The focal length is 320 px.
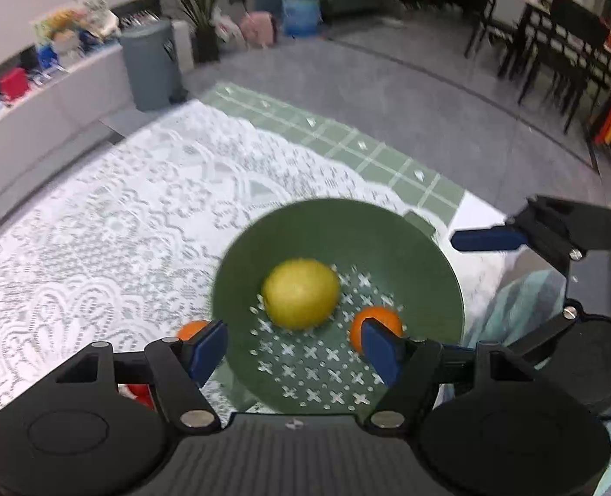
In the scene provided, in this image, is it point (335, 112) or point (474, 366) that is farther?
point (335, 112)

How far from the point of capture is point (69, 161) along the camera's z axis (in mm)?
1067

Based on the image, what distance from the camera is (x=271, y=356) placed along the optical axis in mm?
280

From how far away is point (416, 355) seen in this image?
0.095 meters

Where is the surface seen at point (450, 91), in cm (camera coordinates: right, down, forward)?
(85.1, -90.5, 159.1)

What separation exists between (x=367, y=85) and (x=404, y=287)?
1511mm

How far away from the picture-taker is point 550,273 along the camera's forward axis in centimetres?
21.9

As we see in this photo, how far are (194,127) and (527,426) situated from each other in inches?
21.70

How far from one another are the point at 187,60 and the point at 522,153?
179.1 cm

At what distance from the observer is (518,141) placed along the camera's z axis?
1348 millimetres

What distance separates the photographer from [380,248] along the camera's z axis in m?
0.307

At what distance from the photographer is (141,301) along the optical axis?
302mm

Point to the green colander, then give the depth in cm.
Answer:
(379, 236), 30.1 cm

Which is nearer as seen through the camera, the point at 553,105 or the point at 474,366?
the point at 474,366

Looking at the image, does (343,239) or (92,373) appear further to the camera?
(343,239)

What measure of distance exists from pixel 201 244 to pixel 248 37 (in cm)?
194.7

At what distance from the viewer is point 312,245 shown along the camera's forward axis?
316mm

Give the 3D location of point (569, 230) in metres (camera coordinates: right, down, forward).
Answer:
(0.158, -0.011, 0.145)

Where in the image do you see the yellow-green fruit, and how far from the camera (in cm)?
(301, 293), 26.2 cm
